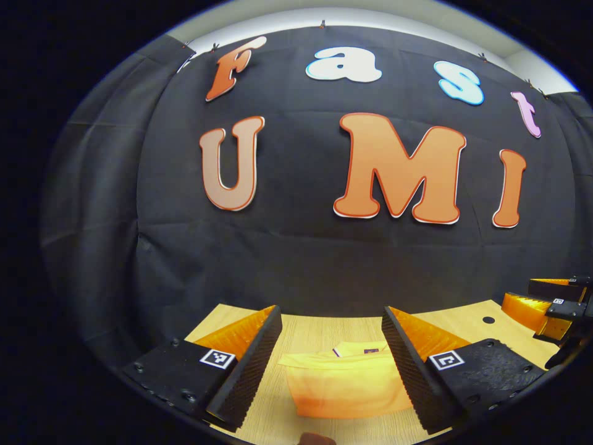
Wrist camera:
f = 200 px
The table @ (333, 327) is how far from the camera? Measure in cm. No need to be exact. 54 cm
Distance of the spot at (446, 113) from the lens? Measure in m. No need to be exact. 0.31 m
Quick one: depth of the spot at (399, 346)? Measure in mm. 76 mm
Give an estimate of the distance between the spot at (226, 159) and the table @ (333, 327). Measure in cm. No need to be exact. 64 cm
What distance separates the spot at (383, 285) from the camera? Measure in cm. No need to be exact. 53 cm
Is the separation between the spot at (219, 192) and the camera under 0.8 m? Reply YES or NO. YES
